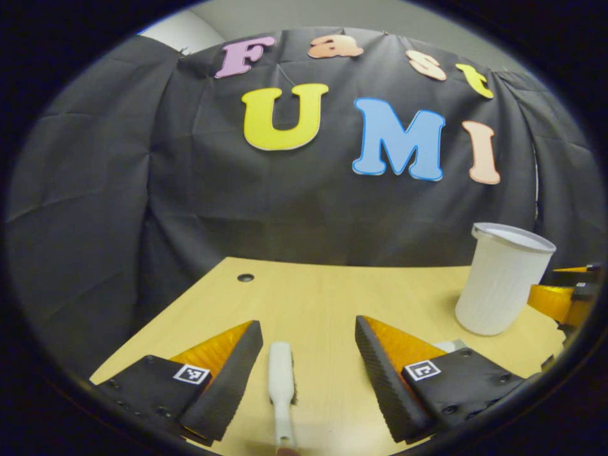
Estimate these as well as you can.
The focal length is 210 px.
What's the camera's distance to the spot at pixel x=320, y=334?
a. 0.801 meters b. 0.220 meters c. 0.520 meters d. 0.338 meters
d.
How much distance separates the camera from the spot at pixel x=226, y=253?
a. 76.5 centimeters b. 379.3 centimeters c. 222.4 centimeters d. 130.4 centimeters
a.
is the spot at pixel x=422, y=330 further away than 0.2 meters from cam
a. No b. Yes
b.
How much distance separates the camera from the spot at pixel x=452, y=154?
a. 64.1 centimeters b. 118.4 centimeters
a.
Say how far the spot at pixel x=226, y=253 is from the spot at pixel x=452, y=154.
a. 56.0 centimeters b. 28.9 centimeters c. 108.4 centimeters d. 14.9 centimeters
c.
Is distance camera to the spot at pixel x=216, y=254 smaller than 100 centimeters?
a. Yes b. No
a.
